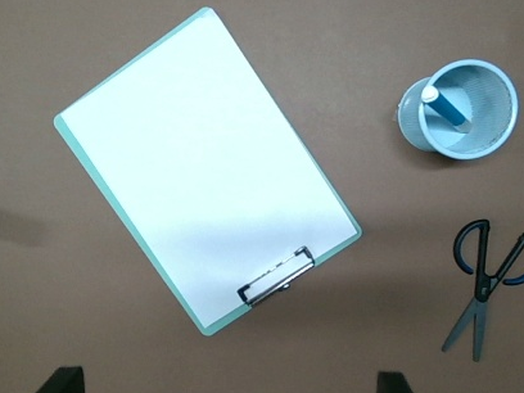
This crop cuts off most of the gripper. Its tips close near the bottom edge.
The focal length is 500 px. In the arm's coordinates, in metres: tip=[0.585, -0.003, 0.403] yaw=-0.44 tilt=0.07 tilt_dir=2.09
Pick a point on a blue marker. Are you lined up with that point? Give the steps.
Blue marker: pixel (447, 111)
Going straight down, the gripper lands at: (275, 228)
Gap right in the image ≈ 0.173 m
Gap up in the image ≈ 0.122 m
Image right, in the arm's axes = (cos(yaw), sin(yaw)) = (cos(-0.44), sin(-0.44)) = (0.905, -0.426)
Image up, in the arm's axes = (-sin(yaw), cos(yaw)) = (0.426, 0.905)
Move = gap right × image right + gap up × image up = 0.173 × (0.905, -0.426) + 0.122 × (0.426, 0.905) = (0.209, 0.037) m
Target = tip + move = (0.585, -0.003) + (0.209, 0.037) = (0.794, 0.034) m
Distance to move = √(0.209² + 0.037²) = 0.212 m
Lined up (within 0.02 m)? 0.212 ≥ 0.02, so no
